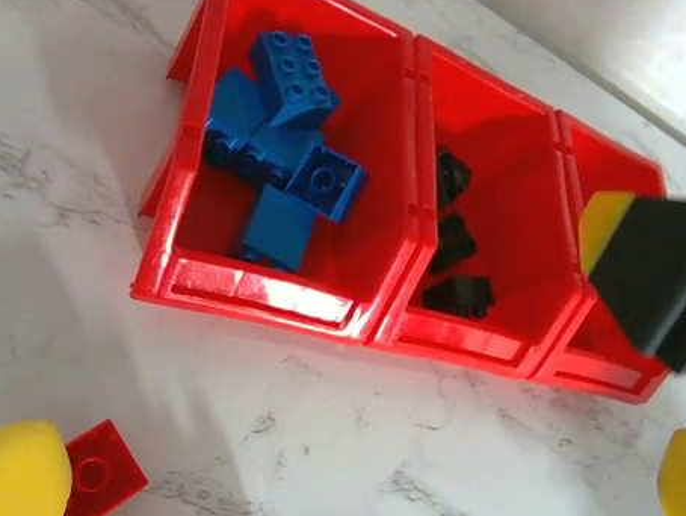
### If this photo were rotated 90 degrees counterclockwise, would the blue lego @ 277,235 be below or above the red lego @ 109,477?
Above.

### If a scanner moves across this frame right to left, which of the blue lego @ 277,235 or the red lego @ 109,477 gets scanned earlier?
The blue lego.

